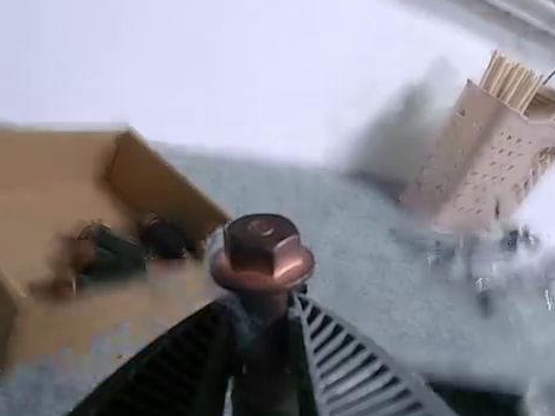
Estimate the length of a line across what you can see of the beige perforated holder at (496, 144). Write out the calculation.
Real size ≈ 12.3 cm
Edges: (444, 128), (537, 181)
Size in the image = √((537 - 444)² + (181 - 128)²) = 107 px
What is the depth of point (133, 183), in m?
0.398
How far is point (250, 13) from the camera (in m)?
0.470
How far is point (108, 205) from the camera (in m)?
0.364
